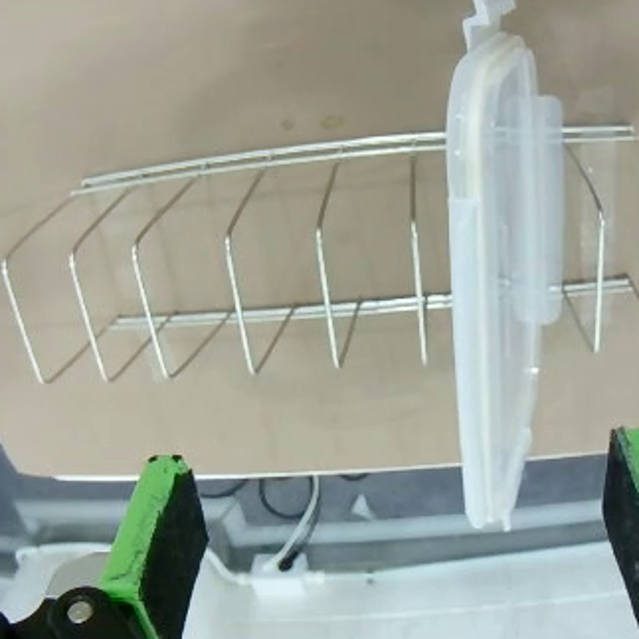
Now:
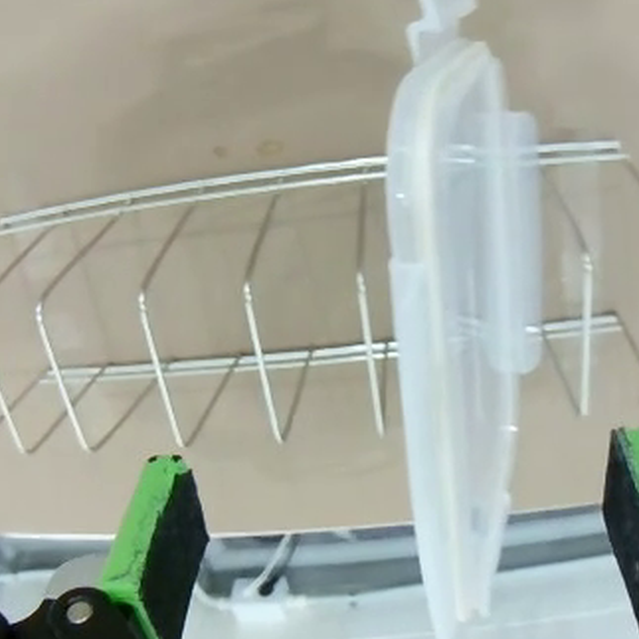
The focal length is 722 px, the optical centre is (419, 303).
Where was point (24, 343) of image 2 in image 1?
[97, 293]
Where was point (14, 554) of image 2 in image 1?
[38, 528]
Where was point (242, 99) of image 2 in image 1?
[308, 80]
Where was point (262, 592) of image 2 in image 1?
[281, 567]
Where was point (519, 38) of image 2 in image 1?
[548, 34]
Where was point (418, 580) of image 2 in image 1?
[434, 560]
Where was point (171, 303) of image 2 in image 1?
[236, 258]
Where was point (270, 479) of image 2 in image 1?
[315, 422]
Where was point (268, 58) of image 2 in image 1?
[332, 45]
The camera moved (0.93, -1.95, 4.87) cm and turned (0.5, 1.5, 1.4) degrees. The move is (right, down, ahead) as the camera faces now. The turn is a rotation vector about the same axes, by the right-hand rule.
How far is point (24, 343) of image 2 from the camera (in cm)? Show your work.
In image 1: (97, 293)
Lens distortion: too large to triangulate
Depth by eye ~ 34.8 cm
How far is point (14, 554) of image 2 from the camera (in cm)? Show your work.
In image 1: (38, 528)
Lens distortion: too large to triangulate
Depth by eye ~ 161.3 cm
